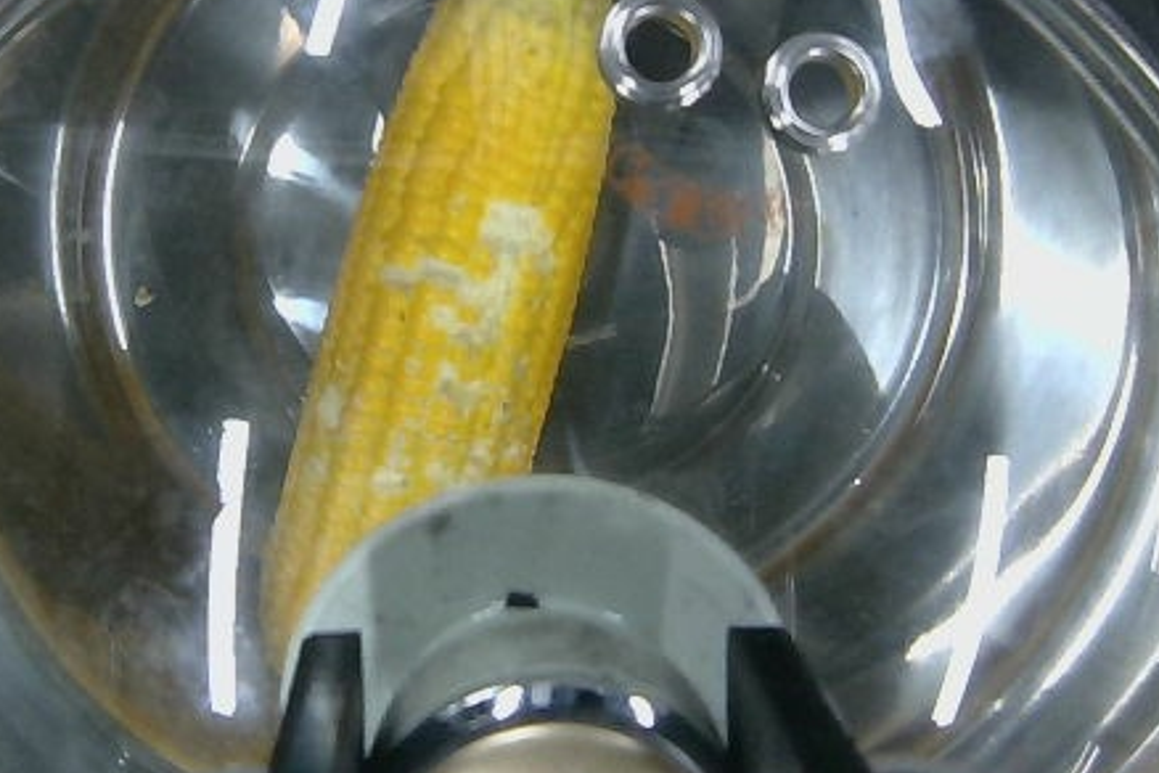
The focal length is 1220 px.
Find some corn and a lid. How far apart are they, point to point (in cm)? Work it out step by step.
Corn: pixel (461, 268), depth ≈ 22.8 cm
Lid: pixel (919, 308), depth ≈ 23.7 cm
Offset across the image ≈ 8.9 cm
Depth offset = 23.7 - 22.8 = 0.9 cm
Total distance = √(offset across the image² + depth offset²) = √(8.9² + 0.9²) = 8.9 cm
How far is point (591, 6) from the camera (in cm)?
21.7
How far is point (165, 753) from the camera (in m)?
0.23
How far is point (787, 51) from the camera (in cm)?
23.5
